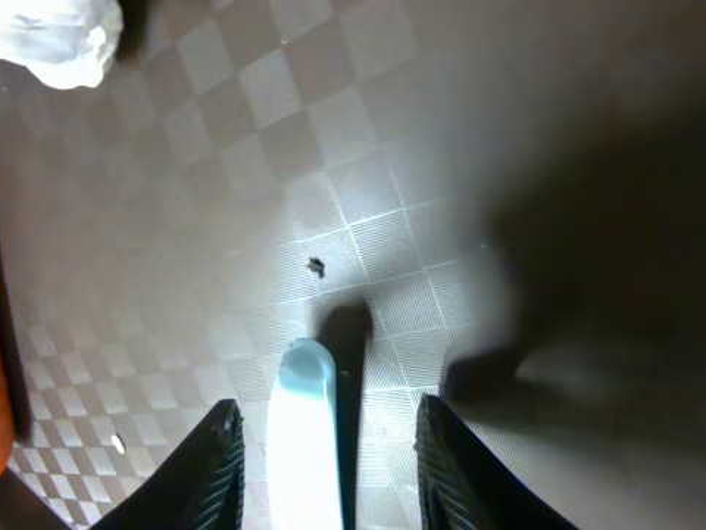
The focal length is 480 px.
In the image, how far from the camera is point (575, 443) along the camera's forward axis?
9.3 centimetres

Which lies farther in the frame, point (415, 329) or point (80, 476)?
point (80, 476)

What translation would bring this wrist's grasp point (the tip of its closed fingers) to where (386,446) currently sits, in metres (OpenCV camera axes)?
(0.011, 0.008, 0.018)

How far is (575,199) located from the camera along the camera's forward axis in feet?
0.26

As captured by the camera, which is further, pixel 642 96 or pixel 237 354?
pixel 237 354

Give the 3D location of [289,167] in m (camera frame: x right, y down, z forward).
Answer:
(-0.014, -0.021, 0.101)

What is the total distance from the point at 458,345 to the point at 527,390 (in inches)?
0.61

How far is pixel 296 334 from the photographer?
0.373 feet

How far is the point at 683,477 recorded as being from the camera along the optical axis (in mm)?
86

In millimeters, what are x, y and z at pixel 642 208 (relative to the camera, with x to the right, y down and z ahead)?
(45, -9, 76)

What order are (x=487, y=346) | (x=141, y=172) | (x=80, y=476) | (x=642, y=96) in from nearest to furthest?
(x=642, y=96) → (x=487, y=346) → (x=141, y=172) → (x=80, y=476)

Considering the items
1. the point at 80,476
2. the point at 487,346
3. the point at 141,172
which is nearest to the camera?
the point at 487,346

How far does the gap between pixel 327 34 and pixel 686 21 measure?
56 millimetres

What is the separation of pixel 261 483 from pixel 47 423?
0.10 m

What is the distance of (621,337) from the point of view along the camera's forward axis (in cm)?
8.3

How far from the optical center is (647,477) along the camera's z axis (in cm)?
8.9

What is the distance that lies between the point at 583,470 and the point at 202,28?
0.388ft

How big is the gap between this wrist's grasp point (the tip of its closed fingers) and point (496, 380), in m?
0.03

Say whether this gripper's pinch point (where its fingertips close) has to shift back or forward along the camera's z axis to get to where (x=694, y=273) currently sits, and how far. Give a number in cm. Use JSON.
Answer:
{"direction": "back", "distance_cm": 1.9}

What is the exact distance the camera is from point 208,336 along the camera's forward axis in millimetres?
127

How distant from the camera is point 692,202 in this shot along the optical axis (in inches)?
2.88

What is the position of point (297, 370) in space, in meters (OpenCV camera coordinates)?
(-0.012, 0.023, 0.104)

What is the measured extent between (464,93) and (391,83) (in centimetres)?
1.3

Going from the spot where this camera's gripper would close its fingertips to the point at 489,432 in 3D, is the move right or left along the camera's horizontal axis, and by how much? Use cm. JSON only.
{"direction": "right", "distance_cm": 3.2}

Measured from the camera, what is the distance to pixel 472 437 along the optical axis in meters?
0.08

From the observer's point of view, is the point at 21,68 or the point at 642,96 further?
the point at 21,68
